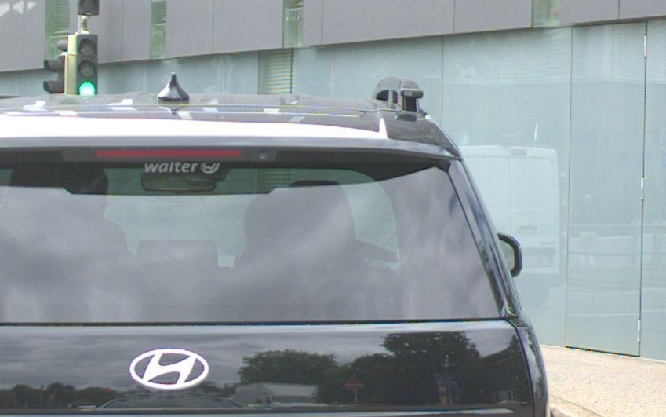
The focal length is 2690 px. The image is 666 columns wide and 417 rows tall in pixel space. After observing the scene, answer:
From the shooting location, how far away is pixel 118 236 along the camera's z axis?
7.51m

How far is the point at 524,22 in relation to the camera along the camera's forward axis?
2410cm

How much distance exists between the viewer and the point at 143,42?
3307 cm

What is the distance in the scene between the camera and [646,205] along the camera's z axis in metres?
22.4

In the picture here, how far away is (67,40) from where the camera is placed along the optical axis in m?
35.9

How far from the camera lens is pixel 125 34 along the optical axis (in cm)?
3375

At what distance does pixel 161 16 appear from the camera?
1289 inches
